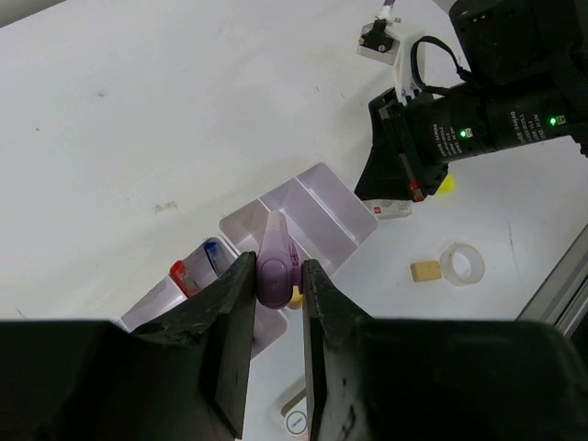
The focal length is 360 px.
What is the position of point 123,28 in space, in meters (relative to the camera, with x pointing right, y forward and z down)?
(-0.225, 0.472, -0.257)

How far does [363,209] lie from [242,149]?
17.3cm

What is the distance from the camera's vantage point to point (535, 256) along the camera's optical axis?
19.21 inches

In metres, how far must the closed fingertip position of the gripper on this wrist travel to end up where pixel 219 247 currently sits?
0.146

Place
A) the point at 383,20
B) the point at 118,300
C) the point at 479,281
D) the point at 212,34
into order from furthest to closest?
1. the point at 212,34
2. the point at 479,281
3. the point at 118,300
4. the point at 383,20

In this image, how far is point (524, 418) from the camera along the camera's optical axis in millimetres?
28

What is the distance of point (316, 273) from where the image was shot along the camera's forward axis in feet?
0.399

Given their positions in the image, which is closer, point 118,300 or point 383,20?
point 383,20

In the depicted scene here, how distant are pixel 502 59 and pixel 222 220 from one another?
0.224 meters

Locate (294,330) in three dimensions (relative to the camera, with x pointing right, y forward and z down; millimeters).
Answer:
(0, 400, 118)

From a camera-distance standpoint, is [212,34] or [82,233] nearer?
[82,233]

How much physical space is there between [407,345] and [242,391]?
0.318 feet

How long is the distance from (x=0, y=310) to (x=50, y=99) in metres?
0.244

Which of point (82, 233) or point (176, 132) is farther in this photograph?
point (176, 132)

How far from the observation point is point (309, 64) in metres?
0.511

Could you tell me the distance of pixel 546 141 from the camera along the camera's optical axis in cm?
55.3

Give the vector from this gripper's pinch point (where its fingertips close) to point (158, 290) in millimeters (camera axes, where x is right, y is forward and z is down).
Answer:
(-103, 140, 37)

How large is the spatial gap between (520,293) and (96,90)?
1.959 ft

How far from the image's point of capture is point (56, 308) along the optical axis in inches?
14.24

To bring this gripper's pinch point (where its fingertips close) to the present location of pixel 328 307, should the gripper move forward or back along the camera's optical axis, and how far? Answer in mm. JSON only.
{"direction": "back", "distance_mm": 59}

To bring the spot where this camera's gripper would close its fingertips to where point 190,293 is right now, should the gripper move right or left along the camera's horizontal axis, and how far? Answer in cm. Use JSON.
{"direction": "left", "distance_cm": 7.8}

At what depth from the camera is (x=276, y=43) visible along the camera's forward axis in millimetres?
511

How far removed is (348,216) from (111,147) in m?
0.288

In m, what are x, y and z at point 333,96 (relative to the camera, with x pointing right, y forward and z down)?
(0.054, 0.502, -0.177)

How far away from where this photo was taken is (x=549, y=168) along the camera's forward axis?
1.768 feet

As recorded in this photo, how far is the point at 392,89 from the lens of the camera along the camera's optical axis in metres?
0.314

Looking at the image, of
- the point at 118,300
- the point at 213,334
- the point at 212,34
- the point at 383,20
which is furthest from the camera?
the point at 212,34
